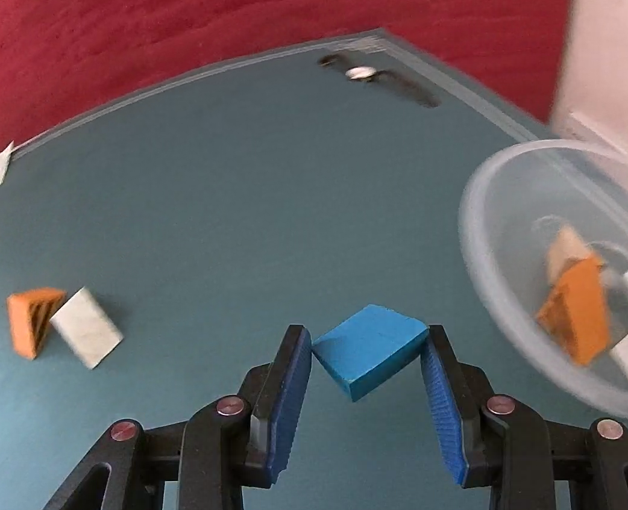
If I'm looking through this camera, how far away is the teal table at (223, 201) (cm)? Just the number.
28
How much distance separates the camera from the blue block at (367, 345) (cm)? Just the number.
12
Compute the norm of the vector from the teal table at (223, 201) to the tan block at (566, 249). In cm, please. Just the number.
24
